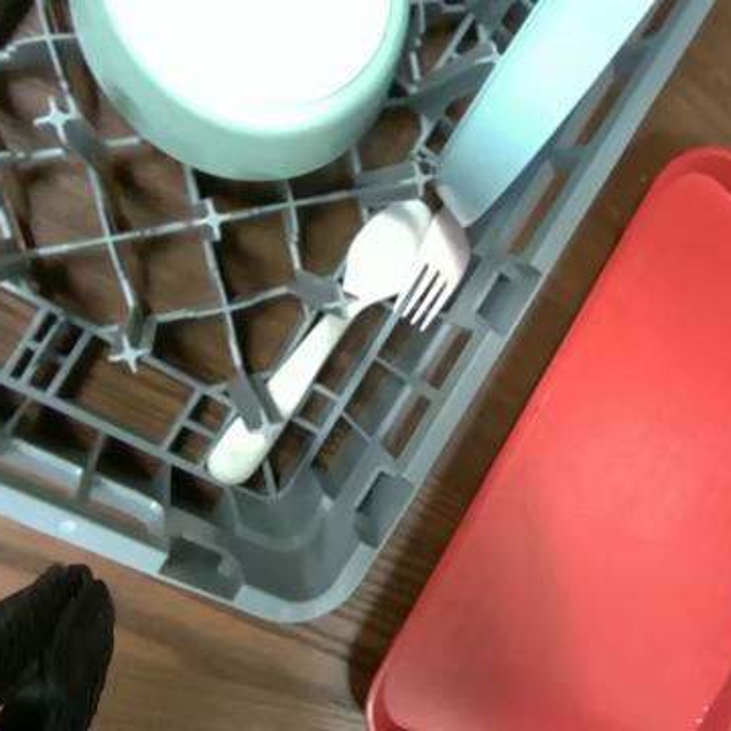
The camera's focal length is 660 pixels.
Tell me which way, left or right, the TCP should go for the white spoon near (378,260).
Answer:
left
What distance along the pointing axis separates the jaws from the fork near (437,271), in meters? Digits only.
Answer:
0.201
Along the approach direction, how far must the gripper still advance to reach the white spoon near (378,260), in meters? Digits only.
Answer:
0.217
